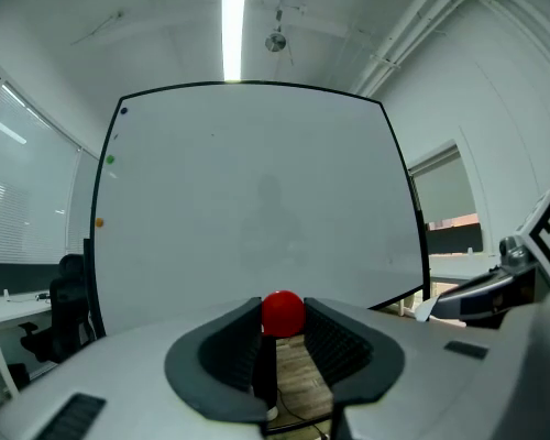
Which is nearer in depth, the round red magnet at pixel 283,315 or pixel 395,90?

the round red magnet at pixel 283,315

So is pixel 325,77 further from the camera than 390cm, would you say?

no

